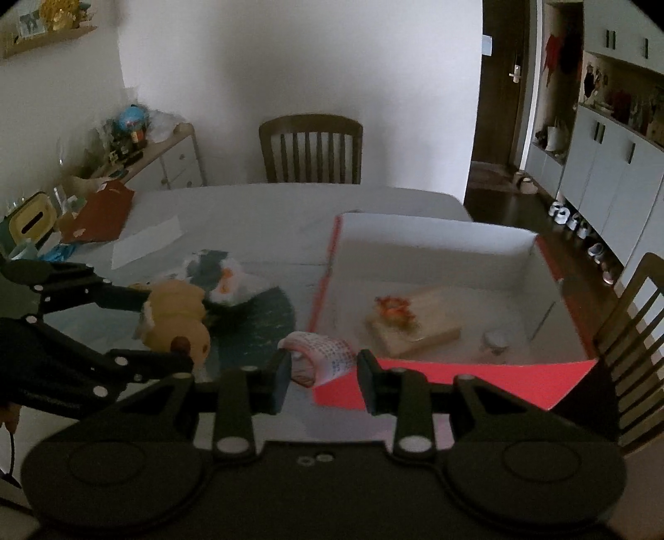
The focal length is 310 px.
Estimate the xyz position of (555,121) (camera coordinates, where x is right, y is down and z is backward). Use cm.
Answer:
(216.9, -152.9, -201.8)

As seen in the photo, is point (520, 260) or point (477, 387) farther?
point (520, 260)

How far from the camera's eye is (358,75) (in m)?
1.056

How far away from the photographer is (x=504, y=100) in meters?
2.218

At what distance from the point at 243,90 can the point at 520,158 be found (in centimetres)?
268.4

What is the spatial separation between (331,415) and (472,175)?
2789 mm

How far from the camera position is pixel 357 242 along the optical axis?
0.412 meters

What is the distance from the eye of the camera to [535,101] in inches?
78.57

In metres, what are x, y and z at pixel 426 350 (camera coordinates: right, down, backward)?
(0.120, 0.081, -0.352)

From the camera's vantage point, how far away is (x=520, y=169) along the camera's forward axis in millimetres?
2494

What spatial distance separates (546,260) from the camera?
1.040 feet

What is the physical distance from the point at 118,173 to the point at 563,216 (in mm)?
2834

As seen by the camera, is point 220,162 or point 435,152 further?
point 220,162

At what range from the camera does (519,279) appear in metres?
0.396

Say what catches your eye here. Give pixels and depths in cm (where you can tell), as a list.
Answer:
- white paper sheet [145, 243]: 57.4 cm
- orange ornament [409, 318]: 34.7 cm
- small jar [494, 343]: 34.4 cm
- red folder [102, 212]: 62.5 cm
- tissue box [31, 220]
- curled pink-and-white printed paper roll [320, 355]: 14.6 cm

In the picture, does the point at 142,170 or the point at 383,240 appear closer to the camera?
the point at 383,240

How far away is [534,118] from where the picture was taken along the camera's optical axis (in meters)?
2.112

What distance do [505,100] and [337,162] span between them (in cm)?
226.7
